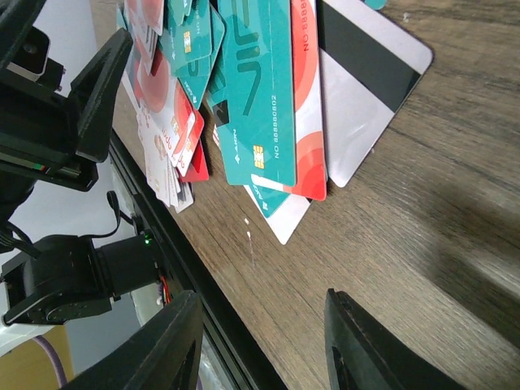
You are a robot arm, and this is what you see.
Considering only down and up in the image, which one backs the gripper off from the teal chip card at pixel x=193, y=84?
Down
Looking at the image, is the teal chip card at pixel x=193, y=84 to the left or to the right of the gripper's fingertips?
Left
